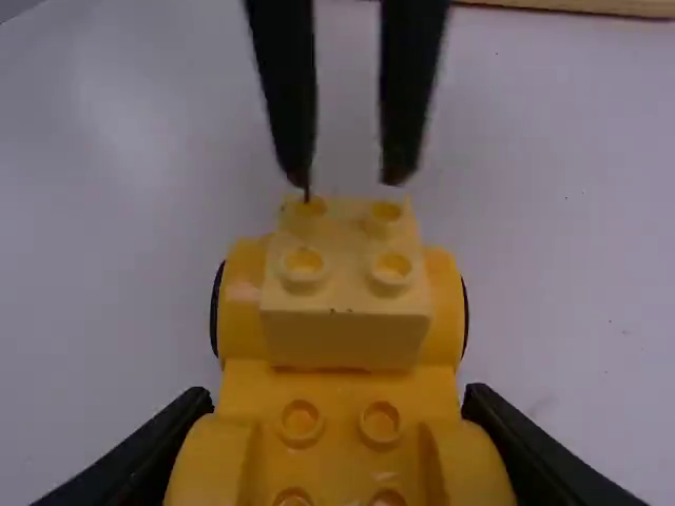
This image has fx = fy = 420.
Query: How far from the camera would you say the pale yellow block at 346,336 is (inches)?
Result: Roughly 3.2 in from the viewpoint.
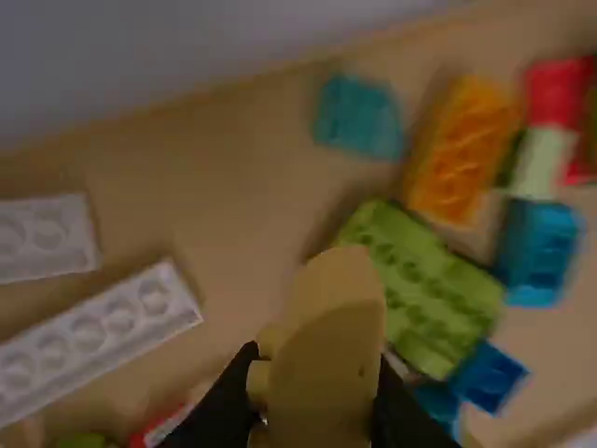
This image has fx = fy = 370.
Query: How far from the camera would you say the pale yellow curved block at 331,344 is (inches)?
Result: Roughly 2.8 in from the viewpoint.
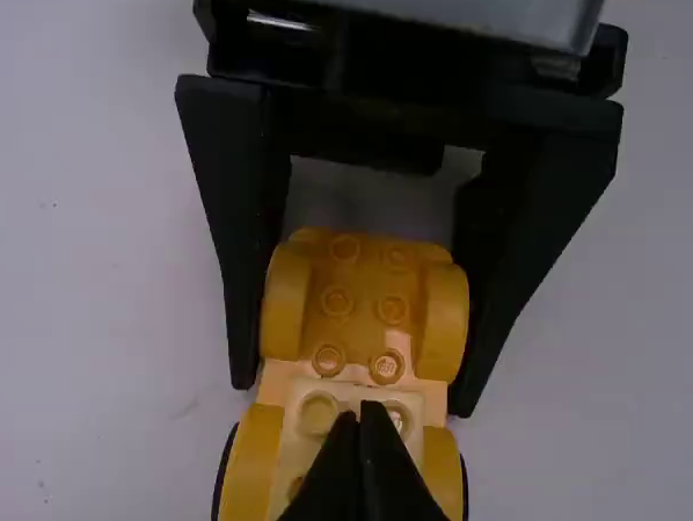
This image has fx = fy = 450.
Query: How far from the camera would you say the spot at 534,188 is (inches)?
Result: Roughly 3.9 in from the viewpoint.
